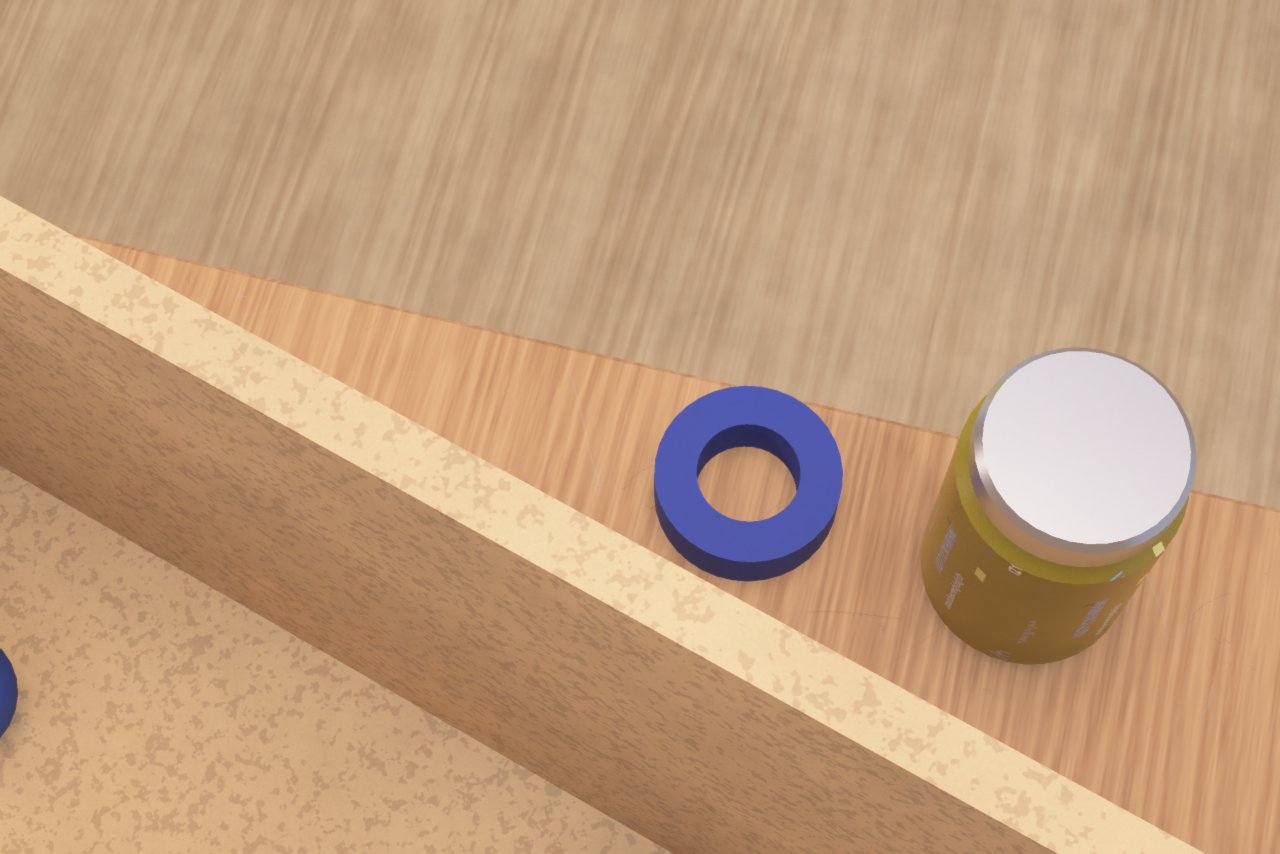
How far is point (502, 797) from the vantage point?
0.621m

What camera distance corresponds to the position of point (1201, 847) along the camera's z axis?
618 millimetres

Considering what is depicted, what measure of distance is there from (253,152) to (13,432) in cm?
94.6

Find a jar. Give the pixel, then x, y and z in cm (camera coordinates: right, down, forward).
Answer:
[1056,504], at (10.9, 2.0, 54.7)

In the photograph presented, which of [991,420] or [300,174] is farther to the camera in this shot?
[300,174]

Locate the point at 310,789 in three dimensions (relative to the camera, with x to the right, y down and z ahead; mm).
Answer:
(-98, 108, 622)

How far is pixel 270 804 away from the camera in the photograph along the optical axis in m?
0.621

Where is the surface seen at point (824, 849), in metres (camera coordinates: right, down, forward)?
(0.044, 0.101, 0.502)

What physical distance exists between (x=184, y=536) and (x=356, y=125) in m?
0.967

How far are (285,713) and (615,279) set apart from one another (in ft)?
2.870

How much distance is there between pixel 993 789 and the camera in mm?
403

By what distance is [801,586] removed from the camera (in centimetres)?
64.9

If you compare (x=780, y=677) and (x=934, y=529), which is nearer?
(x=780, y=677)

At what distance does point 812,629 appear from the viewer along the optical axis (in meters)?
0.643

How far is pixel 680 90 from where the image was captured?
1538 mm

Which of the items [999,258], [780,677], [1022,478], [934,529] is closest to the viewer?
[780,677]

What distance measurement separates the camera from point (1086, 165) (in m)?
1.513

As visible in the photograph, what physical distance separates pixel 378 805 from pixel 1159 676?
0.239 m
